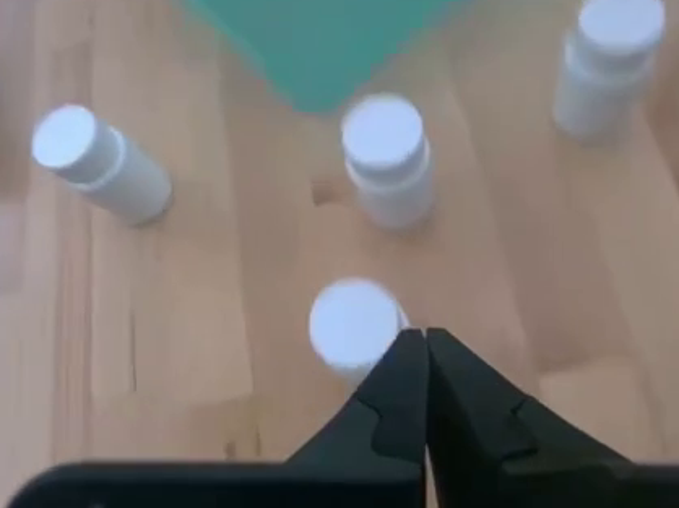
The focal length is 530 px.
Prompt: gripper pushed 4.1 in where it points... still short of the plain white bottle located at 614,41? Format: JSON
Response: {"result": true}

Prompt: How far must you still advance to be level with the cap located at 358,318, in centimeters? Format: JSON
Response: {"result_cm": 8.9}

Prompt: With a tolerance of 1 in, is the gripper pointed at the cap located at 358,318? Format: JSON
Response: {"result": false}

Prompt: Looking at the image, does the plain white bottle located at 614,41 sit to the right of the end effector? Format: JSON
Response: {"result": true}

